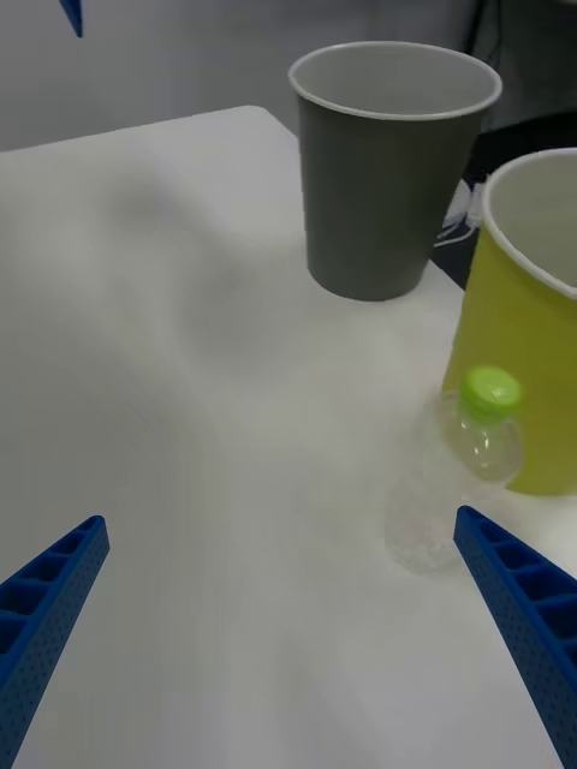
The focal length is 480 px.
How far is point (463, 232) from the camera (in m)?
2.039
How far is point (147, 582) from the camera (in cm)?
38.4
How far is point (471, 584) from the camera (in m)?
0.379
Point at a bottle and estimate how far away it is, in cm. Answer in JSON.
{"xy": [471, 445], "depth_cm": 25.7}
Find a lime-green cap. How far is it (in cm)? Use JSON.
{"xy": [483, 393], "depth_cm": 24.3}
